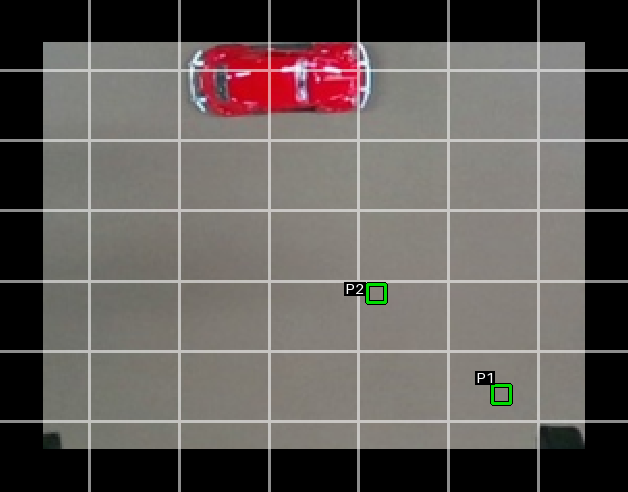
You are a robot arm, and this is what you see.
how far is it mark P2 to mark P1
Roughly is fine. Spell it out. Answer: One hundred nineteen millimetres.
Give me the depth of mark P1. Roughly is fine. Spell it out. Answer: Five hundred ninety-one millimetres.
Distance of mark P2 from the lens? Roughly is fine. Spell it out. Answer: Five hundred seventy-two millimetres.
